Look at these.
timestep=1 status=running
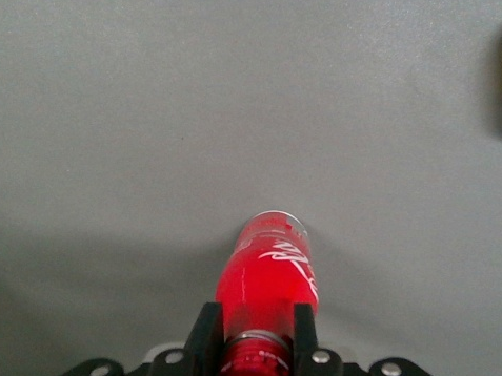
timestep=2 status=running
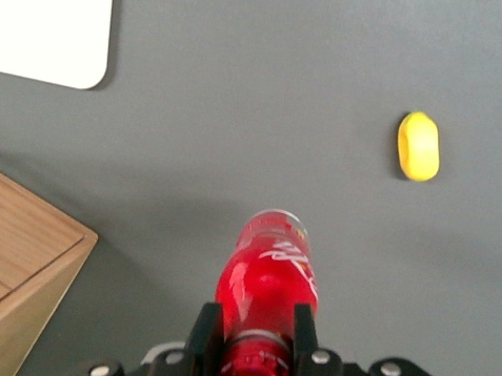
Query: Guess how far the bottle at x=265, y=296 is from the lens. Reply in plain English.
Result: About 167 millimetres.
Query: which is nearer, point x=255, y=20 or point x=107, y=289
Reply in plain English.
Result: Going with point x=255, y=20.
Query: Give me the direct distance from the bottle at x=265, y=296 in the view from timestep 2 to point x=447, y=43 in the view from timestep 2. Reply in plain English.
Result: roughly 446 millimetres
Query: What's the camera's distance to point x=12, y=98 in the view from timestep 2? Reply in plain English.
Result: The depth is 544 millimetres.
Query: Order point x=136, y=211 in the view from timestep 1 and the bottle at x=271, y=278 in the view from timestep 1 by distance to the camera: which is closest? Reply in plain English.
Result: The nearer one is the bottle at x=271, y=278 in the view from timestep 1.
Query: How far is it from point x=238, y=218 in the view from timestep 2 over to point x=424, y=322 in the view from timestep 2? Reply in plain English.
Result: Around 320 millimetres.
